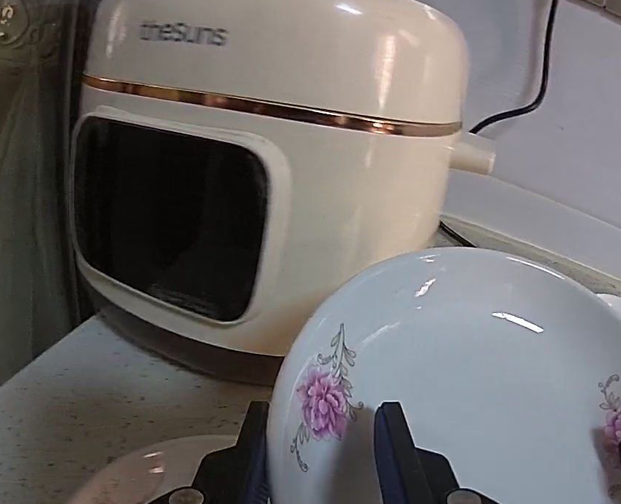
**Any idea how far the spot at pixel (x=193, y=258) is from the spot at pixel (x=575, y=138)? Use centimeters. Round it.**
Just about 40 centimeters.

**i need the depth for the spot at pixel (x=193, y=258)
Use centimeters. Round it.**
I'd estimate 19 centimeters.

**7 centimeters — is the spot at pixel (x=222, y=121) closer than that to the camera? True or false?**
False

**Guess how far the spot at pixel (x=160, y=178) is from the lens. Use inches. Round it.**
The camera is 7 inches from the spot at pixel (x=160, y=178).

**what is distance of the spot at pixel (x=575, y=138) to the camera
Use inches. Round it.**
Estimated at 16 inches.

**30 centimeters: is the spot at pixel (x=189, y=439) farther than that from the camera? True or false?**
False

